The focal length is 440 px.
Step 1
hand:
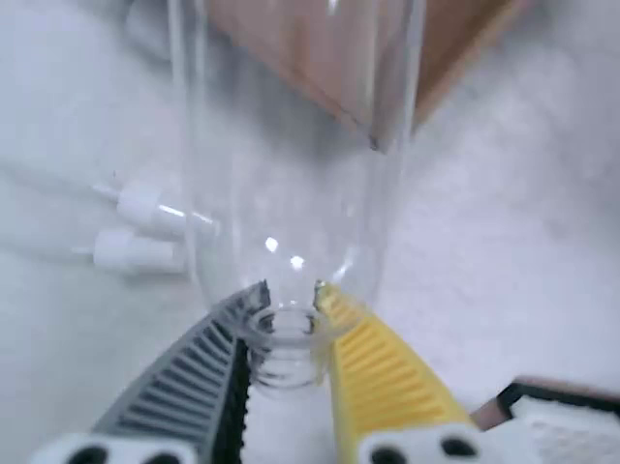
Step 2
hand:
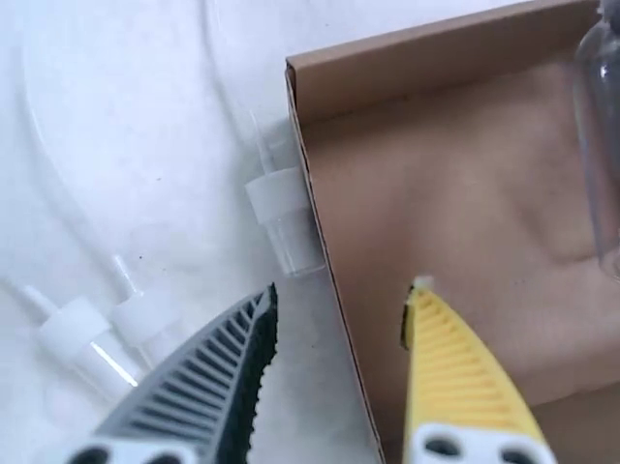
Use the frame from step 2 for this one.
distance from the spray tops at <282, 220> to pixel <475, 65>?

99 millimeters

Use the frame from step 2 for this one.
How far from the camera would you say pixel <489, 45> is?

159 millimeters

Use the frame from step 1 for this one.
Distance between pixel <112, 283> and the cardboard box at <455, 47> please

205 millimeters

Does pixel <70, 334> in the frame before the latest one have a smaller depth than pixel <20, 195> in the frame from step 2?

No

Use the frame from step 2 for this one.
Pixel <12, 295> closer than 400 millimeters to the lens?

Yes

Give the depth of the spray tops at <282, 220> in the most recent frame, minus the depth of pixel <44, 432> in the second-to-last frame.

-88 millimeters

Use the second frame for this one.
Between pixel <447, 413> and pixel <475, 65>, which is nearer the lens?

Pixel <447, 413>

